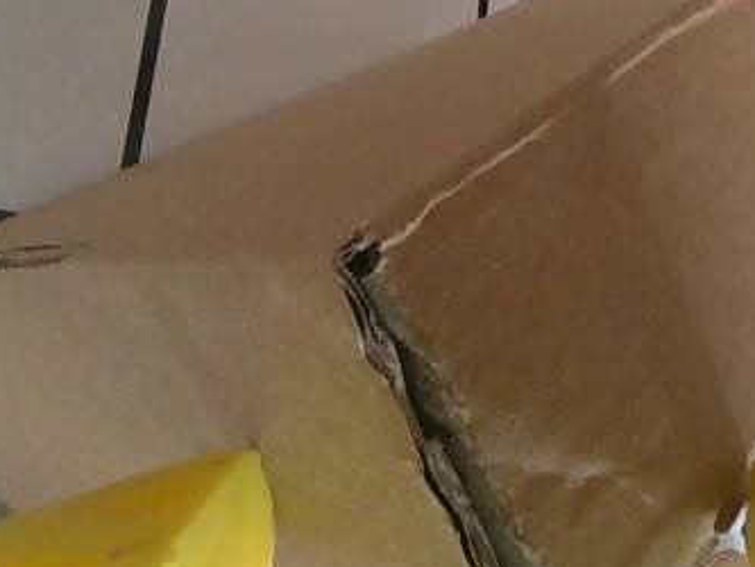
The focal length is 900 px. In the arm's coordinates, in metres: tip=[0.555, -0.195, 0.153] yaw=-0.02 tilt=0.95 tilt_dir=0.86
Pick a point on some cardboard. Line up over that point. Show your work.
Cardboard: pixel (615, 209)
Going straight down, the gripper lands at: (505, 495)
Gap right in the picture ≈ 0.002 m
Gap up in the picture ≈ 0.029 m
Picture right, in the arm's axes = (cos(yaw), sin(yaw)) = (cos(-0.02), sin(-0.02)) = (1.000, -0.020)
Picture up, in the arm's axes = (-sin(yaw), cos(yaw)) = (0.020, 1.000)
Move = gap right × picture right + gap up × picture up = 0.002 × (1.000, -0.020) + 0.029 × (0.020, 1.000) = (0.003, 0.029) m
New position = tip + move = (0.555, -0.195) + (0.003, 0.029) = (0.558, -0.166) m
Length of the move = √(0.003² + 0.029²) = 0.029 m
Lined up before the move (within 0.02 m)? 0.029 ≥ 0.02, so no
